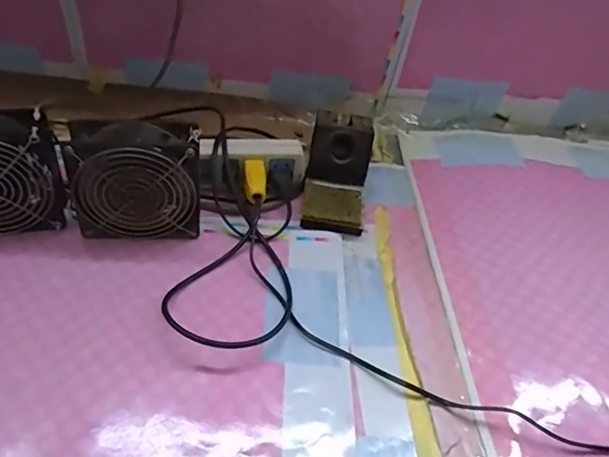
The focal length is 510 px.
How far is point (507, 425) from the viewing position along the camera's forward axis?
0.431 meters

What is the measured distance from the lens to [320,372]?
1.451 feet

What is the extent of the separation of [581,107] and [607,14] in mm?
122

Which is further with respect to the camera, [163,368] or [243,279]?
[243,279]

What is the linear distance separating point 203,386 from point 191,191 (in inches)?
7.15

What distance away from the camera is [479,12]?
65.6 centimetres

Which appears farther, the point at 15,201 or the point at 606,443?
the point at 15,201

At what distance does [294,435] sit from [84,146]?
0.309 m

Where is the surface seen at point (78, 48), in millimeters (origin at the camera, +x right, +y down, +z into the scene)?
(-297, -237, 653)

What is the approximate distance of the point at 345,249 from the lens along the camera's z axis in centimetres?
54.9

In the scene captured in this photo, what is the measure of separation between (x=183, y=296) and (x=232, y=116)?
308mm

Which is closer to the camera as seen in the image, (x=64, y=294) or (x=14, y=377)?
(x=14, y=377)

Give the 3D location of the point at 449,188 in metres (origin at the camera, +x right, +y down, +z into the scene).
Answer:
(0.179, -0.050, 0.642)

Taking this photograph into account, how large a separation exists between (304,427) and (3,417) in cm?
23.1

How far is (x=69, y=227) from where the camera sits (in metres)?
0.516

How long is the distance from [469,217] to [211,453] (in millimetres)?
388

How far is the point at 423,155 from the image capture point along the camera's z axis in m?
0.693

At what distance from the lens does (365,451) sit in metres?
0.398

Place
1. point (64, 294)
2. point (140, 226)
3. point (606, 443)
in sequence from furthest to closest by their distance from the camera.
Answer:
point (140, 226) > point (64, 294) > point (606, 443)

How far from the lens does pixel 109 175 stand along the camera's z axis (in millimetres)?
456

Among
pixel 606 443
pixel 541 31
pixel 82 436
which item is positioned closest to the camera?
pixel 82 436

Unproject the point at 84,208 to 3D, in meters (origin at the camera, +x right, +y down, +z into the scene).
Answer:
(-0.214, -0.020, 0.483)

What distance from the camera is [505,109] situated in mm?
738
